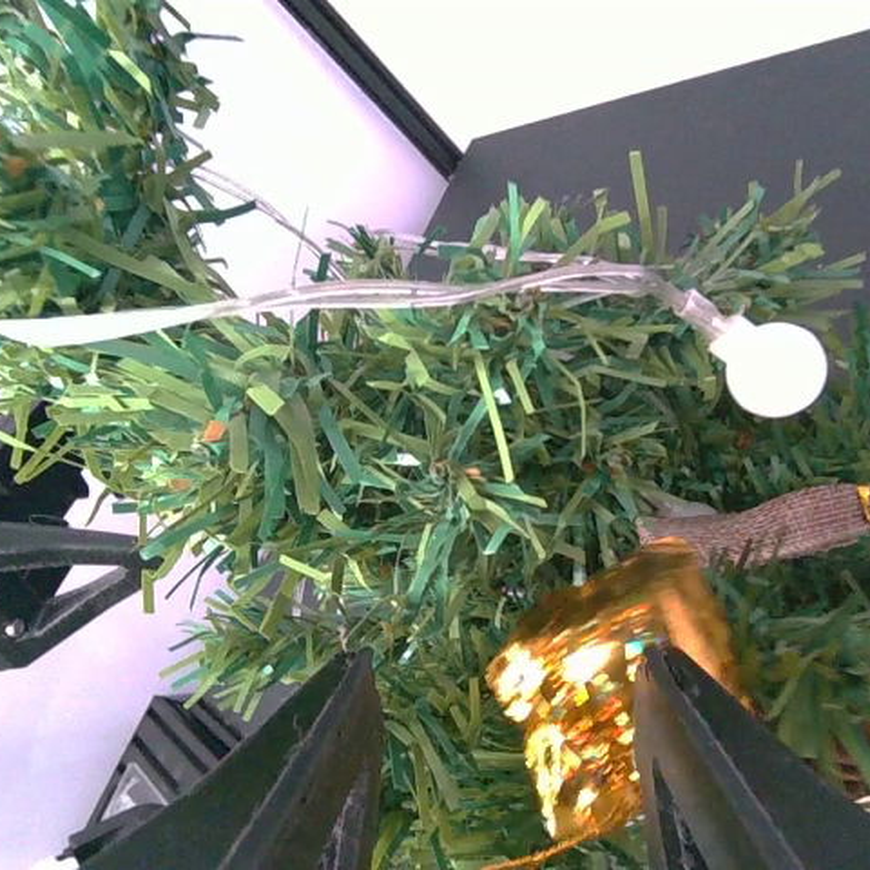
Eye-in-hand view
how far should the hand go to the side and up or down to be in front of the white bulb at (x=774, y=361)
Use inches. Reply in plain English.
1.7 in to the right and 1.3 in up, then it's aligned.
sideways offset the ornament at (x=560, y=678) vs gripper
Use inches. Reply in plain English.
0.3 in to the right, approximately.
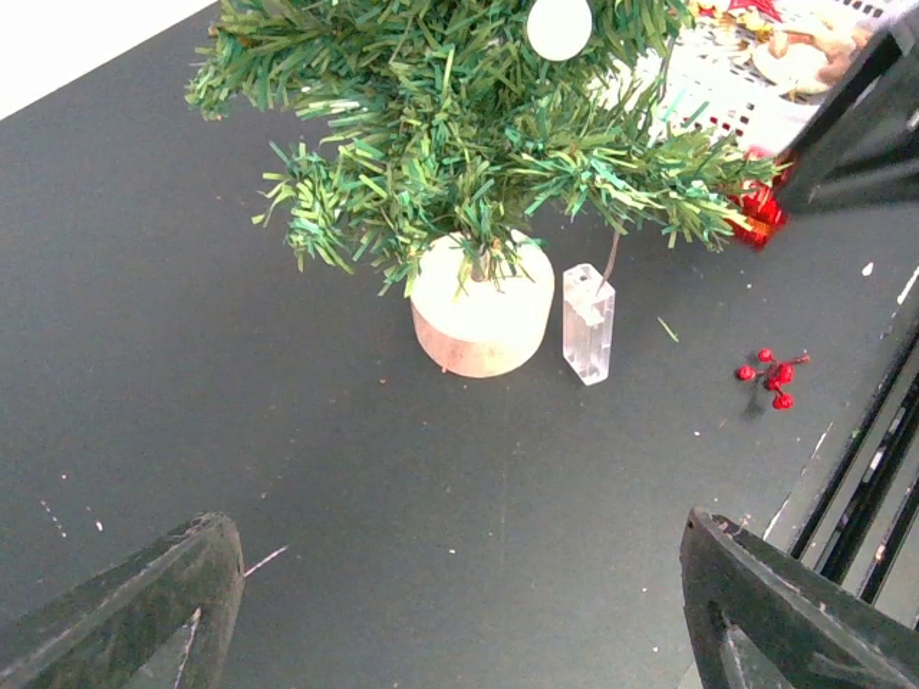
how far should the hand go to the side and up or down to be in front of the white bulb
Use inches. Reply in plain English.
0.9 in to the right and 3.3 in up, then it's aligned.
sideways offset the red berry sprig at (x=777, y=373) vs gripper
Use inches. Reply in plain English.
8.1 in to the right, approximately.
